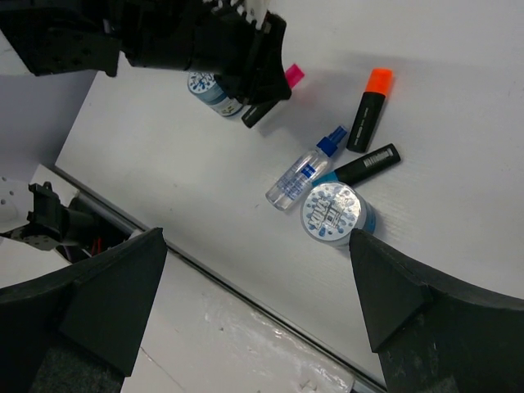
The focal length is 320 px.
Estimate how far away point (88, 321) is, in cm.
8.8
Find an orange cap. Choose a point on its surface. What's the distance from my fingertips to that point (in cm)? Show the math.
Where the fingertips would meet: pixel (256, 235), depth ≈ 14.9 cm
Orange cap: pixel (379, 83), depth ≈ 38.1 cm
Ahead = object depth - fingertip depth = 38.1 - 14.9 = 23.2 cm
Right of the fingertips ≈ 13.7 cm
Down from the fingertips ≈ -15.1 cm
Total distance = √(ahead² + right² + down²) = √(23.2² + 13.7² + (-15.1)²) = 30.9 cm
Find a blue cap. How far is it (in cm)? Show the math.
Pixel: (328, 143)
Edge pixels: (323, 151), (345, 129)
Span in the image = √((345 - 323)² + (151 - 129)²) = 31 px
True span ≈ 3.8 cm
Depth = focal length × true span / span in the image = 320 × 3.8 / 31 = 39.2 cm
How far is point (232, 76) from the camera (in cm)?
33.9
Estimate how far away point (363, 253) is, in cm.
12.6
